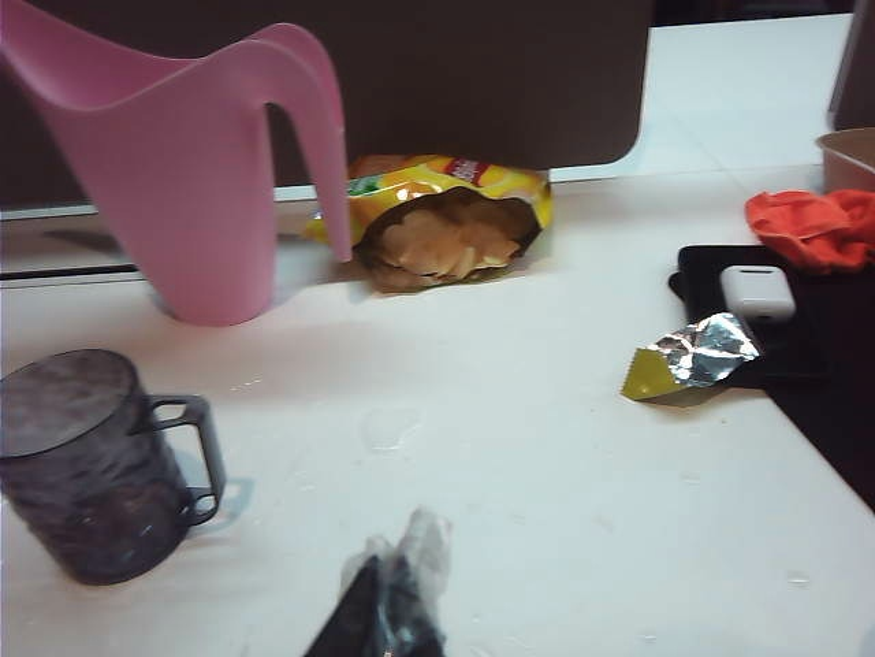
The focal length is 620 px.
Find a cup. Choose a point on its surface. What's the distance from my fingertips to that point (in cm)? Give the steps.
Where the fingertips would meet: pixel (387, 568), depth ~ 9.6 cm
Cup: pixel (92, 479), depth ~ 28.2 cm
Forward = object depth - fingertip depth = 28.2 - 9.6 = 18.6 cm
Right of the fingertips ~ -15.0 cm
Down from the fingertips ~ 3.2 cm
Distance = sqrt(forward**2 + right**2 + down**2) = sqrt(18.6**2 + (-15.0)**2 + 3.2**2) = 24.1 cm
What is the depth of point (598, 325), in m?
0.469
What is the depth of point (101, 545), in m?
0.304
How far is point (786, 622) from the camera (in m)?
0.278
